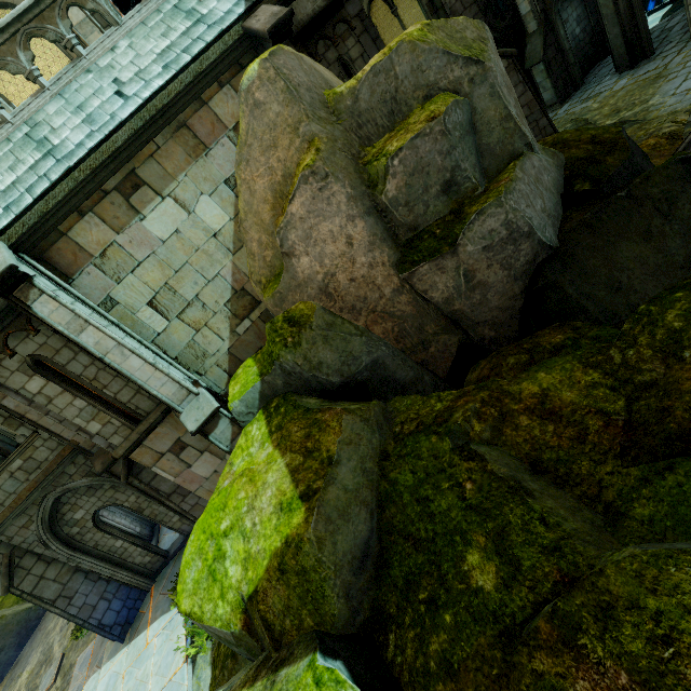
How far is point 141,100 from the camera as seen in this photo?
21.5 feet

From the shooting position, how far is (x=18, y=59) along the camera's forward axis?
6711mm

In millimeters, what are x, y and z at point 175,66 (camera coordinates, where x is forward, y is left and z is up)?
(6719, 3307, 5427)

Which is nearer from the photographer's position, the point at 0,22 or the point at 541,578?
the point at 541,578

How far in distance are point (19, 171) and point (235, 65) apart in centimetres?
473

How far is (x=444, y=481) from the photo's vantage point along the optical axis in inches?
115

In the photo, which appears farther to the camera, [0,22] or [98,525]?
[98,525]

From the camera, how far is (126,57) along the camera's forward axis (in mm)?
6973

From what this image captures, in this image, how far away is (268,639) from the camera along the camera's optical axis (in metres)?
2.73

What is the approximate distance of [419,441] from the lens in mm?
3430

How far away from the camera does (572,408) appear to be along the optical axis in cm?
287

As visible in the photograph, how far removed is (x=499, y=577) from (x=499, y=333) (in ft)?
14.8

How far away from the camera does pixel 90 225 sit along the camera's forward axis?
6934mm

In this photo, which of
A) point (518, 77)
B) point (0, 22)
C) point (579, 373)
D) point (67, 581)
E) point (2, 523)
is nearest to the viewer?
point (579, 373)

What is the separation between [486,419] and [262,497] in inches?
91.2

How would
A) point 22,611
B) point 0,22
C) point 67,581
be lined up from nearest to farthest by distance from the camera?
point 0,22 < point 67,581 < point 22,611

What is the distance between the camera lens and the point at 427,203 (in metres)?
5.49

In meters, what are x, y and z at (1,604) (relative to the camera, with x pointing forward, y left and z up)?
(18.23, 18.15, -13.65)

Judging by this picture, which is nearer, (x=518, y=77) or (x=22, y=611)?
(x=518, y=77)

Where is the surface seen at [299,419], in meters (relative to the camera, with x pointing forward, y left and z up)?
(4.21, 0.56, -0.90)

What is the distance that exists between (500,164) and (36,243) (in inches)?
338

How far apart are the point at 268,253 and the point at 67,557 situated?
1095cm

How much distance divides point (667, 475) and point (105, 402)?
949 cm
